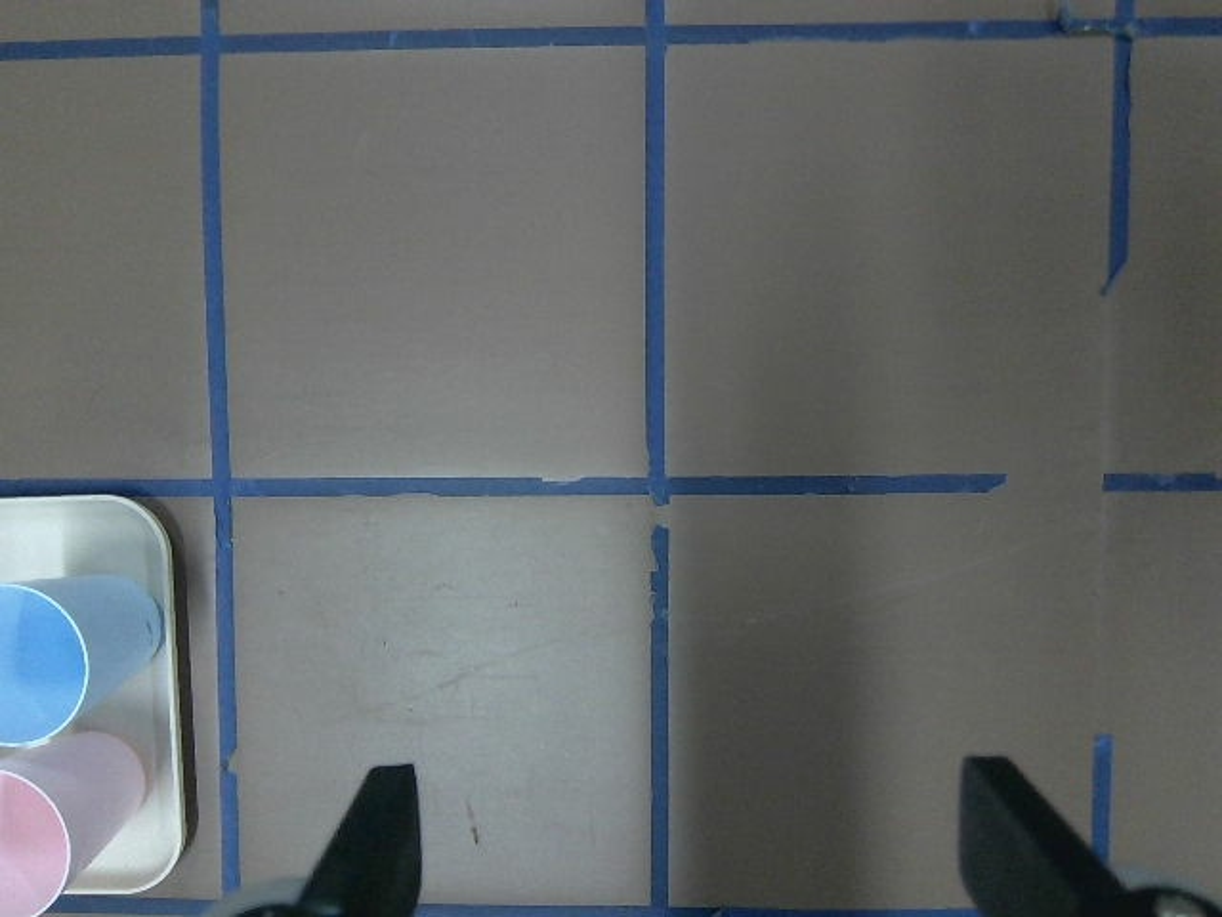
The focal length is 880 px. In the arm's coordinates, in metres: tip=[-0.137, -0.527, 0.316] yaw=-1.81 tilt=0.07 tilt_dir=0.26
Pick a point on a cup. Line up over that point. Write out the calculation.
Cup: pixel (79, 635)
Where the gripper would land: (659, 540)
Error right in the image ≈ -0.277 m
Error up in the image ≈ -0.035 m
Image right, in the arm's axes = (cos(yaw), sin(yaw)) = (cos(-1.81), sin(-1.81)) = (-0.237, -0.972)
Image up, in the arm's axes = (-sin(yaw), cos(yaw)) = (0.972, -0.237)
Move = error right * image right + error up * image up = -0.277 * (-0.237, -0.972) + (-0.035) * (0.972, -0.237) = (0.032, 0.278) m
Goal = tip + move = (-0.137, -0.527) + (0.032, 0.278) = (-0.105, -0.249) m
Length of the move = sqrt(0.032^2 + 0.278^2) = 0.280 m
Lined up already (within 0.02 m)? 0.280 >= 0.02, so no
